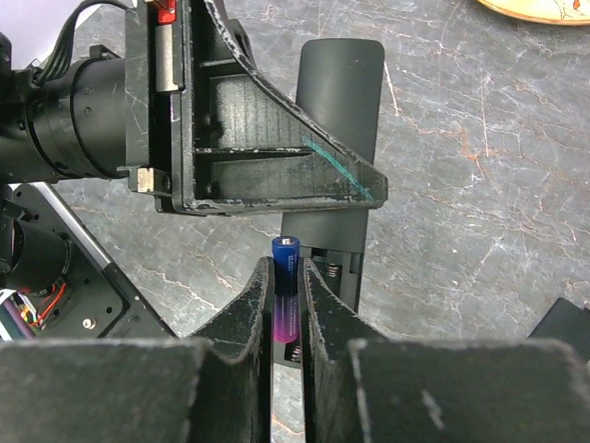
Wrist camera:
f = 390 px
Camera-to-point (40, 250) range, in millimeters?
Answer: 348
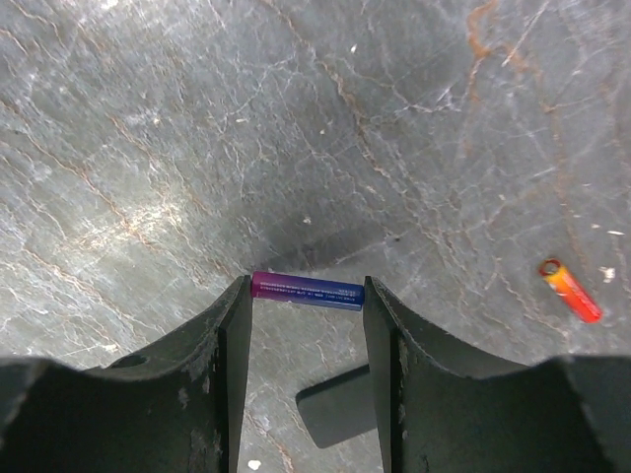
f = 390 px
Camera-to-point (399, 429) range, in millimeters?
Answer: 89
